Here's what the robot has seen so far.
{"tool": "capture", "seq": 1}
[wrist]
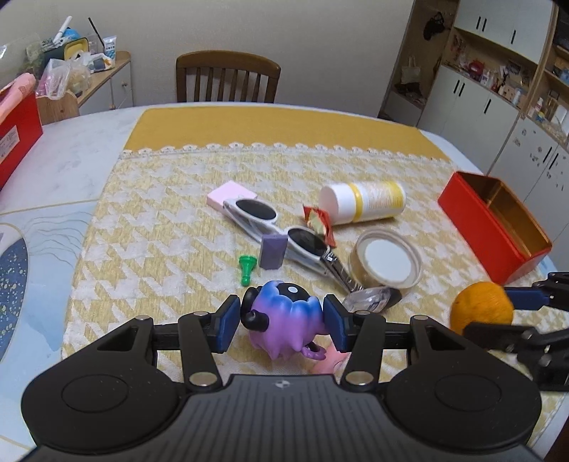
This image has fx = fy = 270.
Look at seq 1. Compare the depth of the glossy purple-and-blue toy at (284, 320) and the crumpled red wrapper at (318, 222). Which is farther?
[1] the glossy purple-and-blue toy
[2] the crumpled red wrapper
[2]

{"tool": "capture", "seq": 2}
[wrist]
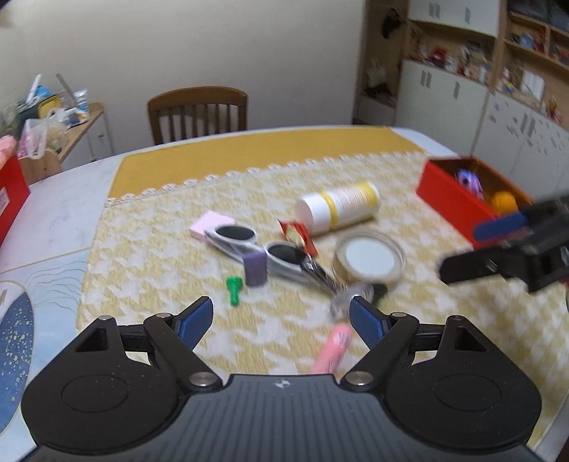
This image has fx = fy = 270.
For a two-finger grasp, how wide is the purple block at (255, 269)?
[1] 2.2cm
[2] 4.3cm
[1]

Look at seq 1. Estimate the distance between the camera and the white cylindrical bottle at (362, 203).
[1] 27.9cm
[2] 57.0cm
[1]

